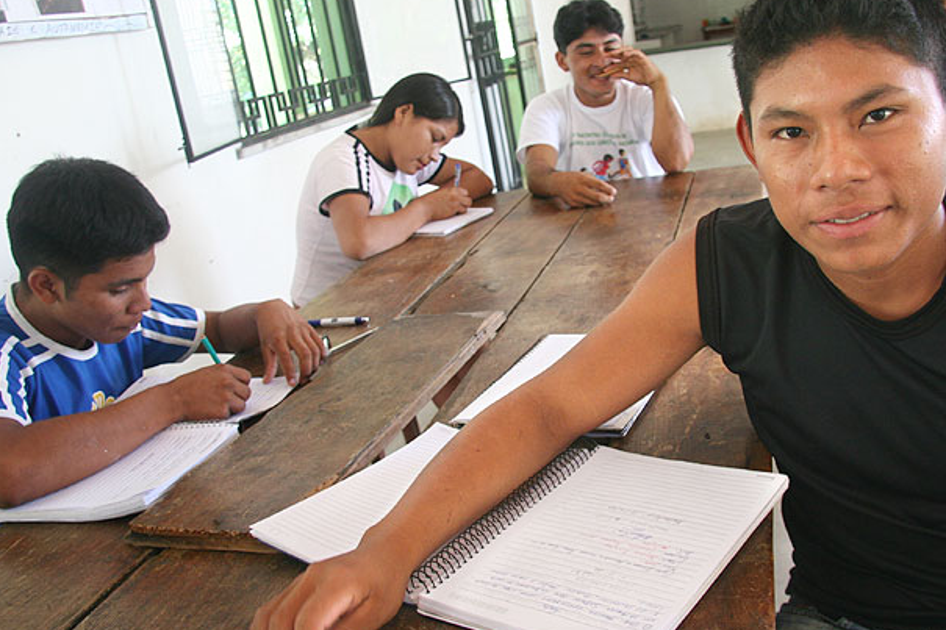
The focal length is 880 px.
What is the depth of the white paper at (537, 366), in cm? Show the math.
Endpoints: (450, 422), (652, 393)
Actual span ≈ 30.0 cm
Apparent span = √((652 − 450)² + (422 − 393)²) = 204 px
Distance = focal length × actual span / apparent span = 880 × 30.0 / 204 = 129.4 cm
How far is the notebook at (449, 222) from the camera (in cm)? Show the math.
Endpoints: (417, 236), (493, 208)
Actual span ≈ 23.2 cm
Apparent span = √((493 − 417)² + (236 − 208)²) = 81 px
Distance = focal length × actual span / apparent span = 880 × 23.2 / 81 = 252.0 cm
